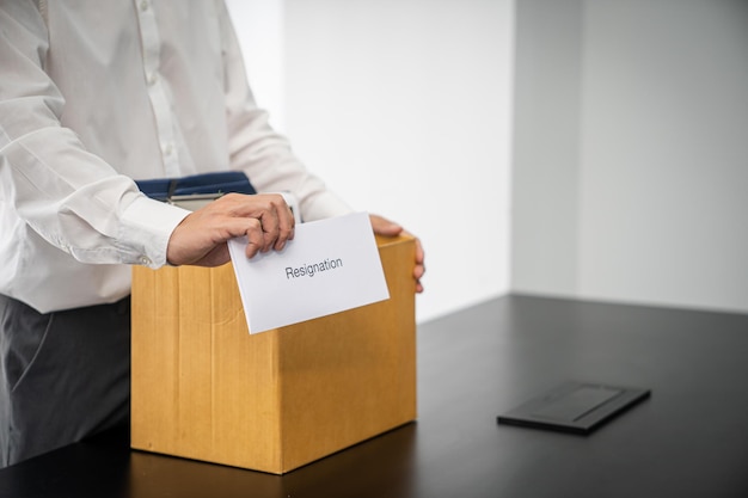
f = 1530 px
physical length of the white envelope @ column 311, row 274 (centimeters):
20
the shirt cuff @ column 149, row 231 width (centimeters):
10
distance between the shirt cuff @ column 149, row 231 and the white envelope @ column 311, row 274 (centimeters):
24
